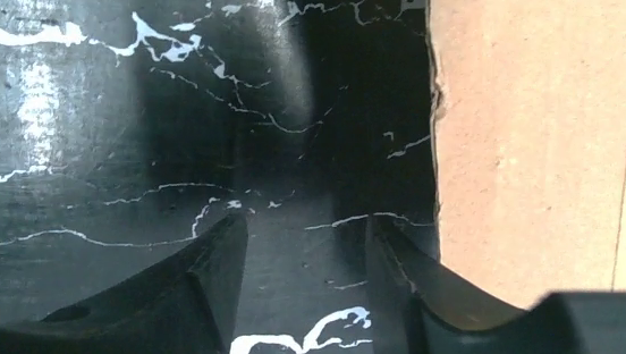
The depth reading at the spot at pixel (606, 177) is 12.5 cm.
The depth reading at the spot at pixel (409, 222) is 18.8 cm.
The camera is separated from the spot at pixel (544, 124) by 11.4 cm.
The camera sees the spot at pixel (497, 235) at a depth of 12.3 cm.
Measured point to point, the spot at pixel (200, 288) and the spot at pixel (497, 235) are 7.4 cm apart.
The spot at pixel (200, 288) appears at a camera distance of 9.6 cm.
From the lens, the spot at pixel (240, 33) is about 14.6 cm away.
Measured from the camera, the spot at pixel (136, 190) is 15.6 cm away.
